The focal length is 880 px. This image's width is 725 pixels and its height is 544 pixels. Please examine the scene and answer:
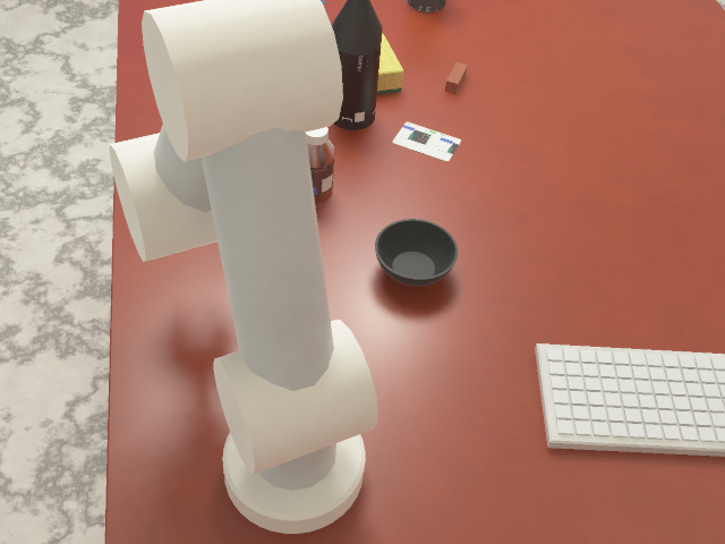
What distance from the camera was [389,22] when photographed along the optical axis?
1447mm

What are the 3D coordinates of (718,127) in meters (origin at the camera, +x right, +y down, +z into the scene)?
(0.537, -0.218, 1.310)

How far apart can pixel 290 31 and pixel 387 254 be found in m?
0.503

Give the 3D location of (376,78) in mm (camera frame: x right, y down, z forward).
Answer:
(20, -266, 1210)

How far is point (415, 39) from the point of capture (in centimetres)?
141.8

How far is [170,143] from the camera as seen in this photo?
2.261 ft

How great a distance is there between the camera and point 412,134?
4.112 ft

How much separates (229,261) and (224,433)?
286 mm

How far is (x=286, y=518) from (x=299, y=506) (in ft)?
0.055

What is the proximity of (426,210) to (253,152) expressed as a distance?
1.791 ft

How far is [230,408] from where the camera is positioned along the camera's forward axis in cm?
76.9

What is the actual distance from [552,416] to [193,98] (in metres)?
0.540

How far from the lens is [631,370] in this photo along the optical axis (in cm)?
97.6

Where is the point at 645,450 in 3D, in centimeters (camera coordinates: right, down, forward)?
(29.7, 18.8, 91.6)

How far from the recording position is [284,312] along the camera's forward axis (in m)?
0.696

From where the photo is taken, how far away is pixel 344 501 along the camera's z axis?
0.833 meters

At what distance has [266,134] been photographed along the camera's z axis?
0.627 m
